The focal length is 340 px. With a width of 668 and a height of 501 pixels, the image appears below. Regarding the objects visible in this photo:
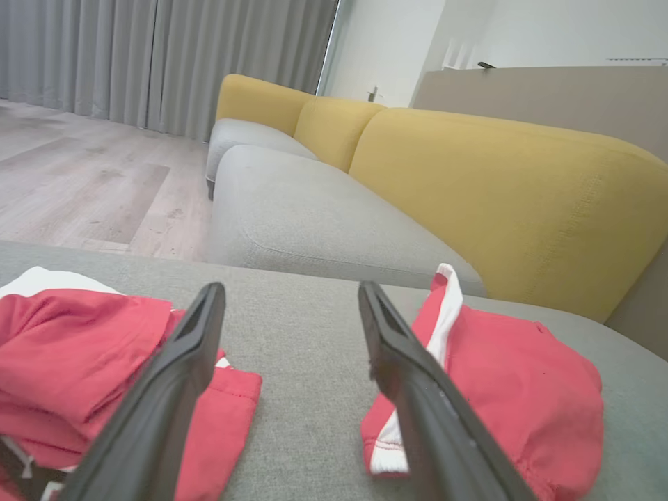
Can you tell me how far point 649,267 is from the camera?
82.5cm

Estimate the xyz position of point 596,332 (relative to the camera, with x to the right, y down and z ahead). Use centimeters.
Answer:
(41.4, 13.0, 57.5)

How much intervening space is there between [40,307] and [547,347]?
0.391 meters

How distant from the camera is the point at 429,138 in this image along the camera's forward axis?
3.800 feet

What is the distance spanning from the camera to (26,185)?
4.062 feet

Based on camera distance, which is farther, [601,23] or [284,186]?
[601,23]

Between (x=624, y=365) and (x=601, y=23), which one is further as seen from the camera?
(x=601, y=23)

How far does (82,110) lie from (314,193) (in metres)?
3.168

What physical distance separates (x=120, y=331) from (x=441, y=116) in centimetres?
123.2

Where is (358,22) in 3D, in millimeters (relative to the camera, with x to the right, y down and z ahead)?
(181, -1760, 2713)

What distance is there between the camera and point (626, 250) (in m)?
0.759

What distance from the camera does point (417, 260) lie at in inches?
28.01

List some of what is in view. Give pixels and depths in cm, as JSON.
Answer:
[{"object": "wooden floor", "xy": [17, 180], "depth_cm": 124.5}]

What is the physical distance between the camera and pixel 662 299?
79.6 centimetres

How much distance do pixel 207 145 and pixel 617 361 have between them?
3200 mm

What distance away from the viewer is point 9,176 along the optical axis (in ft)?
4.119

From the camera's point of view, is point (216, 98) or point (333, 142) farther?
point (216, 98)

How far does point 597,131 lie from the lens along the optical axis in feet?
3.300
